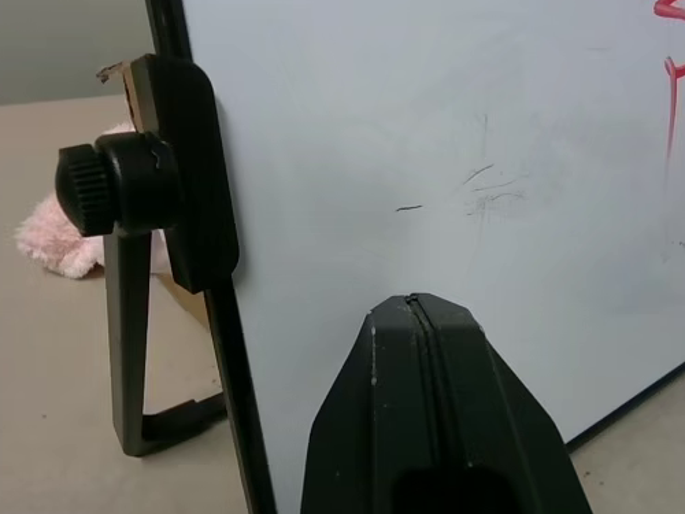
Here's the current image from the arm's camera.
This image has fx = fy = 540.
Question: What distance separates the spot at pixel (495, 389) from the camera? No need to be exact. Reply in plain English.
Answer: From the viewpoint of this photo, the spot at pixel (495, 389) is 7 centimetres away.

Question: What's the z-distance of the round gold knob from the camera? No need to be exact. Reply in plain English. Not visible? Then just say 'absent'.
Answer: absent

